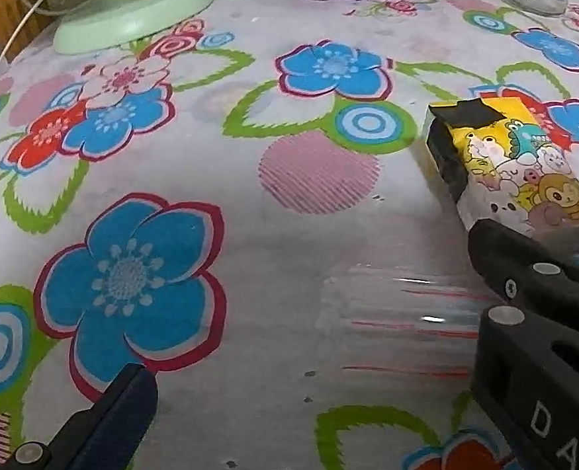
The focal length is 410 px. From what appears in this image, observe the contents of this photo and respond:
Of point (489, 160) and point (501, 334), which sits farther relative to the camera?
point (489, 160)

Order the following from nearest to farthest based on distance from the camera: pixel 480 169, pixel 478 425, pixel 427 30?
pixel 478 425 → pixel 480 169 → pixel 427 30

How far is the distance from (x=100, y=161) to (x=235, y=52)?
0.128 meters

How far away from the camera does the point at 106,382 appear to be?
12.3cm

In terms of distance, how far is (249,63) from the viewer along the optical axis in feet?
0.828

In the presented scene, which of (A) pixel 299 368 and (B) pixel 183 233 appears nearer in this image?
(A) pixel 299 368

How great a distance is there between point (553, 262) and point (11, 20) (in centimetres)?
58.2

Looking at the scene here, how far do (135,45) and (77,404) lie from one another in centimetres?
28.9

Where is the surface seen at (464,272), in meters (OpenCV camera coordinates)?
(0.065, 0.014, 0.141)

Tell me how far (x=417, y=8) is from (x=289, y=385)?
34.5 centimetres

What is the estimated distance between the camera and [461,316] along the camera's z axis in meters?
0.129

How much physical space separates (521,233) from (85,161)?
0.208 m

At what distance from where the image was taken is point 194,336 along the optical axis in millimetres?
133

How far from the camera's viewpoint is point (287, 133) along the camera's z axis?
0.653 ft

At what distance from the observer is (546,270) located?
8.1cm

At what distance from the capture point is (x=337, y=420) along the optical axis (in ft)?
0.366

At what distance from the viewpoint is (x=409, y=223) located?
0.157 meters

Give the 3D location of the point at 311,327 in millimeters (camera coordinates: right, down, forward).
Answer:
(7, 31, 132)

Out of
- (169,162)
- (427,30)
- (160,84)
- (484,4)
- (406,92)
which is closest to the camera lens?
(169,162)

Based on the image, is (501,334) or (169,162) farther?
(169,162)

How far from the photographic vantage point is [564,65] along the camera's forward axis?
0.255m

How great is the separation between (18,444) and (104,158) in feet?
0.482

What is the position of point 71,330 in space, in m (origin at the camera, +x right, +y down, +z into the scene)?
(-0.084, 0.035, 0.136)
